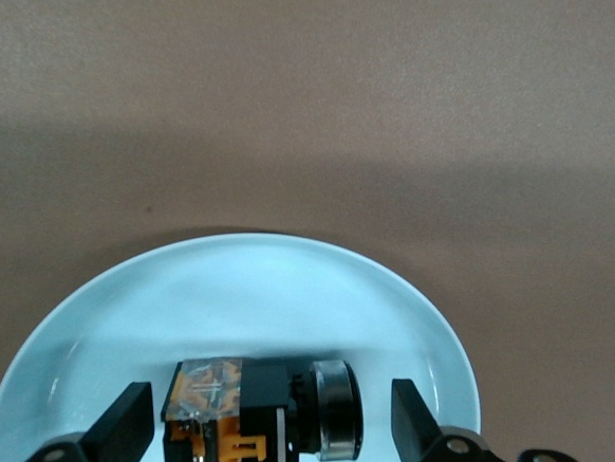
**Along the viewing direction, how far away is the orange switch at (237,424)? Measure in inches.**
5.2

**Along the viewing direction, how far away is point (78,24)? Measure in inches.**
5.2

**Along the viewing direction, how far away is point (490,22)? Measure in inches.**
5.8

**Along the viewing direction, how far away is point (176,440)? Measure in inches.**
5.2

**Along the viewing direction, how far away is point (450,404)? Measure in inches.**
6.8

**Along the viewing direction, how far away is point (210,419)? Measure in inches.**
5.1

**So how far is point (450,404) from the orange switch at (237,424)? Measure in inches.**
3.7

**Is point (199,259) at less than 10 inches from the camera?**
yes

